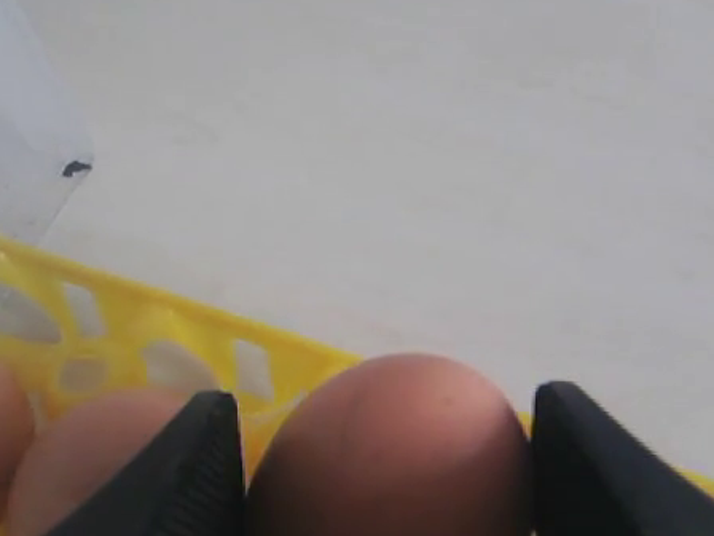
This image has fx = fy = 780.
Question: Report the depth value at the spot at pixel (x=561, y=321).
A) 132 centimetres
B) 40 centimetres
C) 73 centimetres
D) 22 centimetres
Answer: D)

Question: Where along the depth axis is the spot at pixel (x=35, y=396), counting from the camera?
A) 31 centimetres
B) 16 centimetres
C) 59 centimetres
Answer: B)

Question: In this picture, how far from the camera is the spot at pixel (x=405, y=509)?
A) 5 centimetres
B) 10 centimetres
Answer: B)

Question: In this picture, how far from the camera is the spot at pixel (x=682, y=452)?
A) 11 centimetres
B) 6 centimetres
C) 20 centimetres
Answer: C)

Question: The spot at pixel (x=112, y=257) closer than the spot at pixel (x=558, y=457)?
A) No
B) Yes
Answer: A)

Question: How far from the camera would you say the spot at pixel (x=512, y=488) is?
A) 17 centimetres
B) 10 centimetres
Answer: B)

